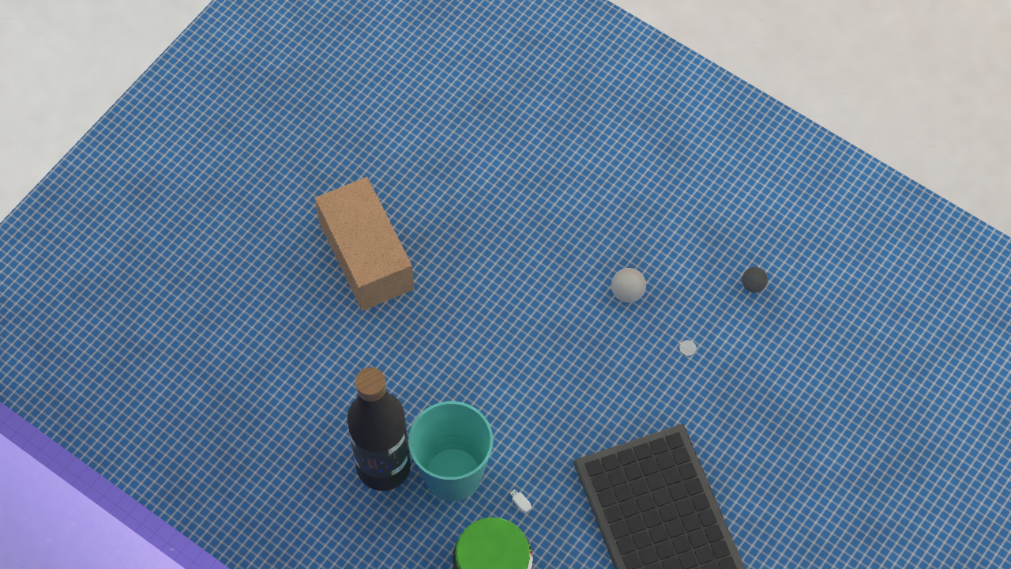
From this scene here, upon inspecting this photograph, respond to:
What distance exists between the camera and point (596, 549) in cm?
211.6

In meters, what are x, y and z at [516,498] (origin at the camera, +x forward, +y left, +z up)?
(2.133, -0.012, -0.233)

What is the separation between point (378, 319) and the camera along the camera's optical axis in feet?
7.35

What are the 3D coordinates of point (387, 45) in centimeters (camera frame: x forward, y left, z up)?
(240.7, 14.5, 29.4)

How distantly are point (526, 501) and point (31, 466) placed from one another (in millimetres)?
703

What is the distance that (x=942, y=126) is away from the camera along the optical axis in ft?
10.76

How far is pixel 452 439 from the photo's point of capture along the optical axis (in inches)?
84.51

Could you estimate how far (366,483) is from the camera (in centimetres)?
214.0

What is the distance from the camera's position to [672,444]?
2152 millimetres

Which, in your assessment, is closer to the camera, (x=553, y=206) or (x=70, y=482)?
(x=70, y=482)

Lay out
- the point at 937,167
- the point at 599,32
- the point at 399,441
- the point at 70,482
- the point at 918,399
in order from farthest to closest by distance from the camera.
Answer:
the point at 937,167 → the point at 599,32 → the point at 918,399 → the point at 399,441 → the point at 70,482

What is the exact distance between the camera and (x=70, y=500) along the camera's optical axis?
1.57 m

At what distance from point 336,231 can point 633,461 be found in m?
0.43

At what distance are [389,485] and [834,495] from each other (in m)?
0.49

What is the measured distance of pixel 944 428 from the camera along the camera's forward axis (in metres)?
2.18

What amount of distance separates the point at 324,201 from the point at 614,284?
345 millimetres

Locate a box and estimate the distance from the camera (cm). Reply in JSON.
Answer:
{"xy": [364, 243], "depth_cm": 221.4}

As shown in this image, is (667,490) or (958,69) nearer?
(667,490)

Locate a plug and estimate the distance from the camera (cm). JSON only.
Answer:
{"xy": [520, 501], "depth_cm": 213.2}
